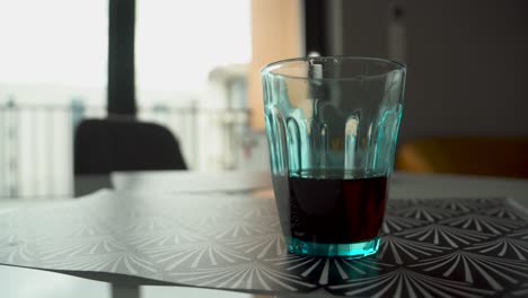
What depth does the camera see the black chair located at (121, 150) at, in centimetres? 249.4 centimetres
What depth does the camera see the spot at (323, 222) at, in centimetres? 69.9 centimetres
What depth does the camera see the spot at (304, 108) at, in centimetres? 73.6 centimetres
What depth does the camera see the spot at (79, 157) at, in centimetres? 237.6 centimetres
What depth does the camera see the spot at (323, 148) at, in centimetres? 74.3 centimetres
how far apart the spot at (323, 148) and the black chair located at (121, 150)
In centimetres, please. 186.6 centimetres
